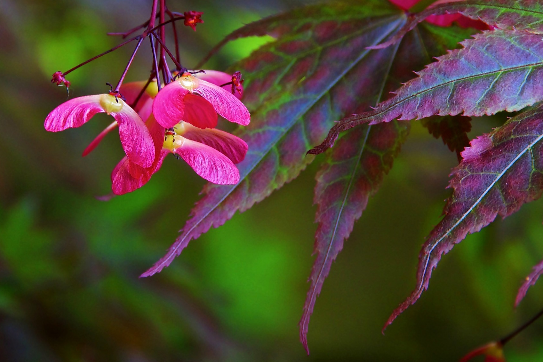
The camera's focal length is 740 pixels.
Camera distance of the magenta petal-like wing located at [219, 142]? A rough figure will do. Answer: 7in
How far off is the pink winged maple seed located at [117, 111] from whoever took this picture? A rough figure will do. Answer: 6in
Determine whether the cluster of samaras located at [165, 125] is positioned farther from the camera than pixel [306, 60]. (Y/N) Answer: N
